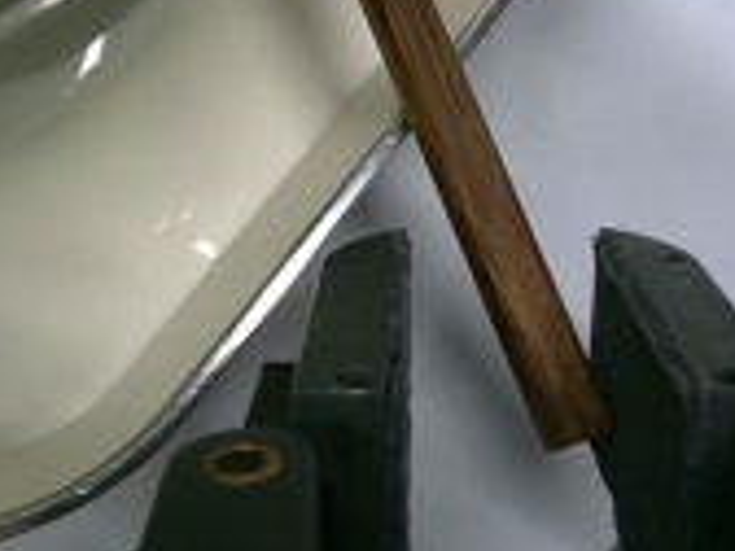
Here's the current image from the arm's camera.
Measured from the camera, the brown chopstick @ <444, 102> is 8.3cm away.
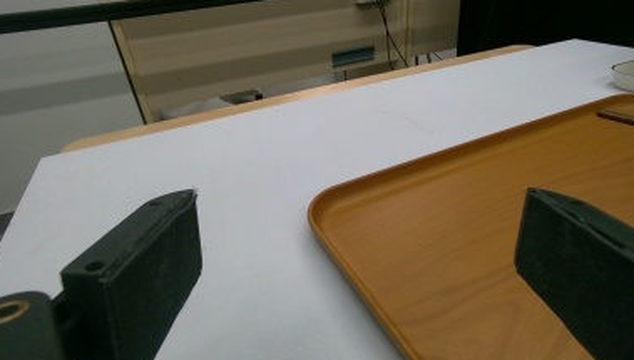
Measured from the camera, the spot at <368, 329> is 17.7cm away.
